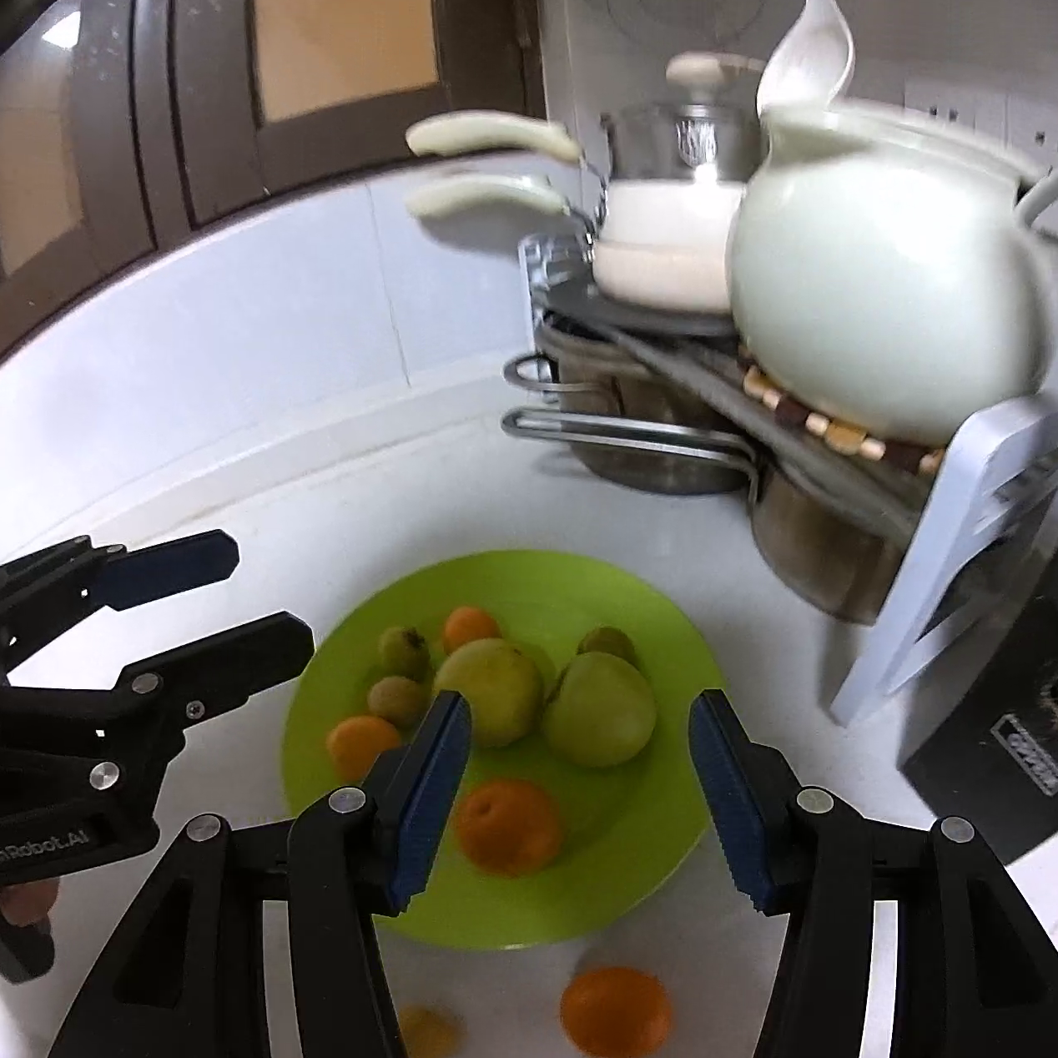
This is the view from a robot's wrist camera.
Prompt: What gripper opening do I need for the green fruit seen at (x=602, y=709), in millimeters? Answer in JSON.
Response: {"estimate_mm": 43}

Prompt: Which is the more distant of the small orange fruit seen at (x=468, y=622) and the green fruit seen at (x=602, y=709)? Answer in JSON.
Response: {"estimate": "small orange fruit"}

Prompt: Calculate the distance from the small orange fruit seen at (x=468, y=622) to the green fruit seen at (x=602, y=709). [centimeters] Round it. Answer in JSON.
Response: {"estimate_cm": 9}

